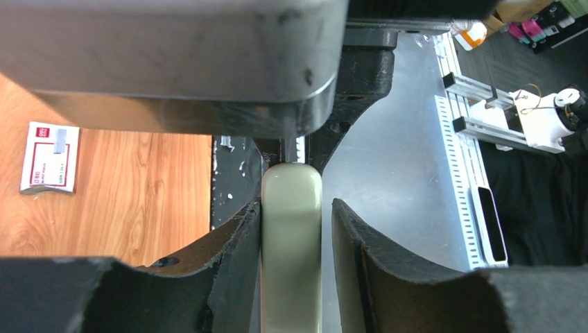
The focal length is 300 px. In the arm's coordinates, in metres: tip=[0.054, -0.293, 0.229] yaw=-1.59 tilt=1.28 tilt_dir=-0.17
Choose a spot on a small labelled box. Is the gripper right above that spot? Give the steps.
Small labelled box: pixel (50, 166)
Going straight down, the gripper lands at: (207, 245)
Offset right in the picture ≈ -0.157 m
Offset up in the picture ≈ 0.061 m
Picture right, in the arm's axes = (cos(yaw), sin(yaw)) = (cos(-1.59), sin(-1.59)) = (-0.019, -1.000)
Picture up, in the arm's axes = (-sin(yaw), cos(yaw)) = (1.000, -0.019)
Move = offset right * picture right + offset up * picture up = -0.157 * (-0.019, -1.000) + 0.061 * (1.000, -0.019) = (0.064, 0.156) m
New position = tip + move = (0.054, -0.293) + (0.064, 0.156) = (0.118, -0.137) m
Length of the move = sqrt(0.064^2 + 0.156^2) = 0.169 m
Lined up (within 0.02 m)? 0.169 >= 0.02, so no
